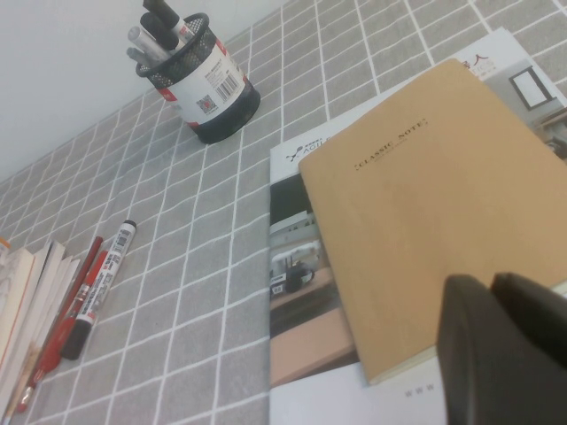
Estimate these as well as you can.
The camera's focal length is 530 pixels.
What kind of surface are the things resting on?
A pale tabletop with grid lines

Depth check: which is nearer the camera, the spot at pixel (49, 208) or the tan notebook at pixel (425, 203)?
the tan notebook at pixel (425, 203)

Identify whichever of the spot at pixel (331, 227) and the spot at pixel (137, 283) lies farther from the camera.
the spot at pixel (137, 283)

Who's closer to the camera, the spot at pixel (464, 183) or the spot at pixel (107, 30)?
the spot at pixel (464, 183)

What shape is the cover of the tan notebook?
The notebook's cover is rectangular.

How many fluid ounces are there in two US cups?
Two US cups hold 16 US fluid ounces.

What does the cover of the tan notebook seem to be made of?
It looks like plain brown kraft paper or card.

